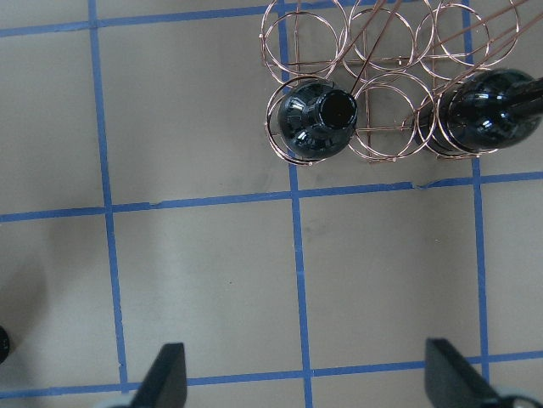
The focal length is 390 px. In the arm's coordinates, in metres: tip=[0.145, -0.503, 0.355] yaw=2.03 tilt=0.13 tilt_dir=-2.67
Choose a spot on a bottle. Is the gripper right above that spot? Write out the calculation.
Bottle: at (317, 112)
Spot straight below the gripper: (284, 252)
Gap right in the image ≈ 0.020 m
Gap up in the image ≈ 0.119 m
Image right, in the arm's axes = (cos(yaw), sin(yaw)) = (cos(2.03), sin(2.03)) = (-0.443, 0.896)
Image up, in the arm's axes = (-sin(yaw), cos(yaw)) = (-0.896, -0.443)
Move = gap right × image right + gap up × image up = 0.020 × (-0.443, 0.896) + 0.119 × (-0.896, -0.443) = (-0.115, -0.035) m
Target = tip + move = (0.145, -0.503) + (-0.115, -0.035) = (0.030, -0.538) m
Length of the move = √((-0.115)² + (-0.035)²) = 0.120 m
Lined up (within 0.02 m)? 0.120 ≥ 0.02, so no
